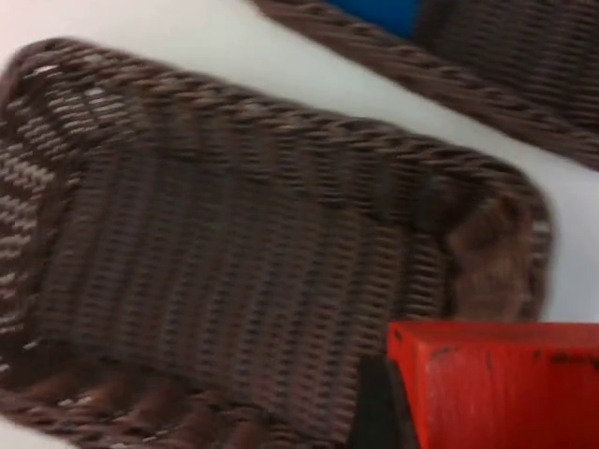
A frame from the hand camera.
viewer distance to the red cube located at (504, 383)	85 millimeters
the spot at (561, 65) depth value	329 millimeters
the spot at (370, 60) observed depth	296 millimeters
